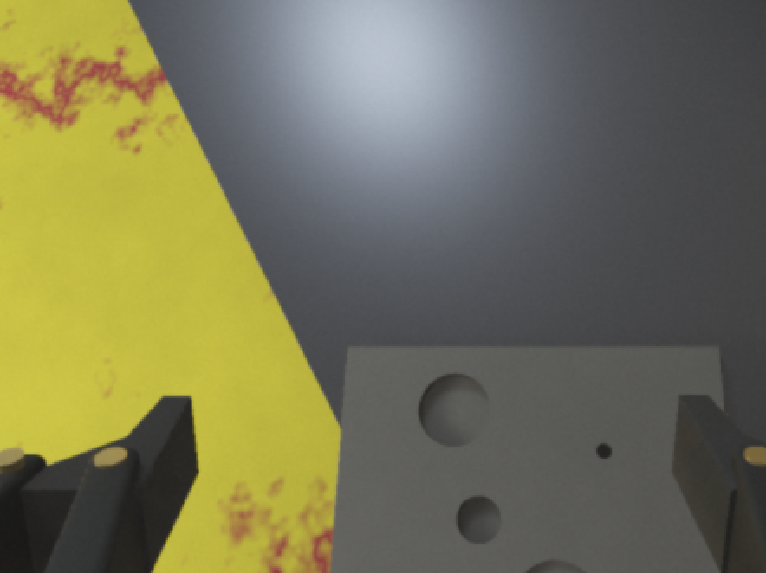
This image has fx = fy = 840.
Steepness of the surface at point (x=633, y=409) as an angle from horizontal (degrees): 0
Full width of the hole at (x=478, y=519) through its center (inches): 0.6
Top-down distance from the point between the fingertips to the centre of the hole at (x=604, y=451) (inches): 1.3
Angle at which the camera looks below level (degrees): 68
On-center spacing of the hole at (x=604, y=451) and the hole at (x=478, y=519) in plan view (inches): 1.8
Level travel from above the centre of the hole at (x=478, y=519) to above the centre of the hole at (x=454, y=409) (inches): 1.4
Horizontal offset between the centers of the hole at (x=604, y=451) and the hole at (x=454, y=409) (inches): 2.0
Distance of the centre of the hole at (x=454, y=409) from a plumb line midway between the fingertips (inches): 1.3
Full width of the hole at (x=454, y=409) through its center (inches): 1.0
